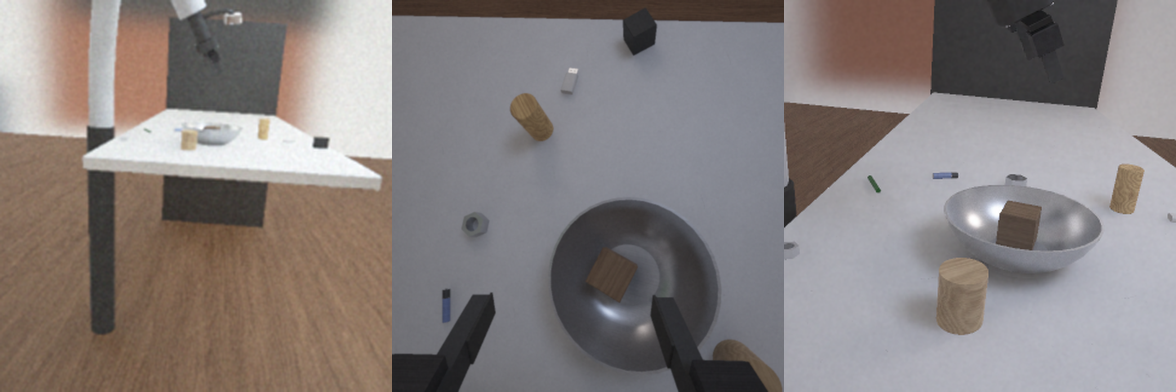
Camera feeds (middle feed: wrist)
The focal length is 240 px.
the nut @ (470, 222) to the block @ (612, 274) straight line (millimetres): 227
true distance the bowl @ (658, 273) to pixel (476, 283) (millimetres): 255
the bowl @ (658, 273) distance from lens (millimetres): 301
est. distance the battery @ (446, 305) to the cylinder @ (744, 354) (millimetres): 366
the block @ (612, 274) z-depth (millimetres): 267
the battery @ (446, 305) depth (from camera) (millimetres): 335
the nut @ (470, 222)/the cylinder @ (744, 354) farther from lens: nut
